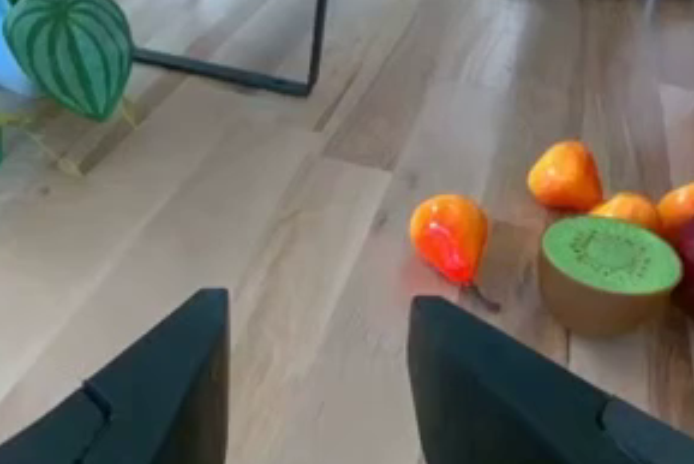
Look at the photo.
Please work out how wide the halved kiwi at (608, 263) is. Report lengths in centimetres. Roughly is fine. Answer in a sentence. The physical width of the halved kiwi at (608, 263) comes out to 5 cm.
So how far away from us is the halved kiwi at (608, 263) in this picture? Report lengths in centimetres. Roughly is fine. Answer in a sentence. The halved kiwi at (608, 263) sits 29 cm from the camera.
